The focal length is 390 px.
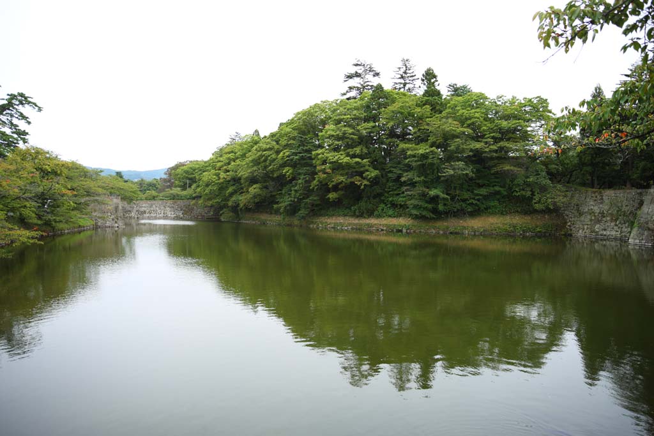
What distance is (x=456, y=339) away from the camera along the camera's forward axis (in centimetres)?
607

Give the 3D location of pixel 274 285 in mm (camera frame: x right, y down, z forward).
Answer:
(-1338, 1719, 9977)

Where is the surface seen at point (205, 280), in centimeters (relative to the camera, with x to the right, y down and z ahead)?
(-332, 171, 1072)

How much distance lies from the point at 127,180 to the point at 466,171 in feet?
199

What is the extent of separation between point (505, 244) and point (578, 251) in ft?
10.5

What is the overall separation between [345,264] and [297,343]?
7176 millimetres

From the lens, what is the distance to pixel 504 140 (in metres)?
24.8

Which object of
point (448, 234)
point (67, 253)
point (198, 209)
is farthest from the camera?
point (198, 209)

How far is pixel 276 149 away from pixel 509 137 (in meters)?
19.1

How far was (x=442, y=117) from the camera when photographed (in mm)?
25641

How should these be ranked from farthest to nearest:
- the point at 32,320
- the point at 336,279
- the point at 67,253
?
the point at 67,253, the point at 336,279, the point at 32,320

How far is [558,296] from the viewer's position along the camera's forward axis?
882cm

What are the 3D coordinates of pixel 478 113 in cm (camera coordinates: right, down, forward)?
(964, -665, 2495)

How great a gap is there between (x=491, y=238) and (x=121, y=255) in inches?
726

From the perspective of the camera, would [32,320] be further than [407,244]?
No

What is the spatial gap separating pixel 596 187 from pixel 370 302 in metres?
24.6

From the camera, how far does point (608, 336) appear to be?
6.18 meters

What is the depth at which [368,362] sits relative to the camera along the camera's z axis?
5301 millimetres

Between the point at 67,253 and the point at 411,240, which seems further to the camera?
the point at 411,240

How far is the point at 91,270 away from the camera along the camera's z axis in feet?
39.7

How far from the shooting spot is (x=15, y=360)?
5.34 meters

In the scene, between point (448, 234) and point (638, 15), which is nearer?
point (638, 15)

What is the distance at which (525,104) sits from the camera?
2398 centimetres
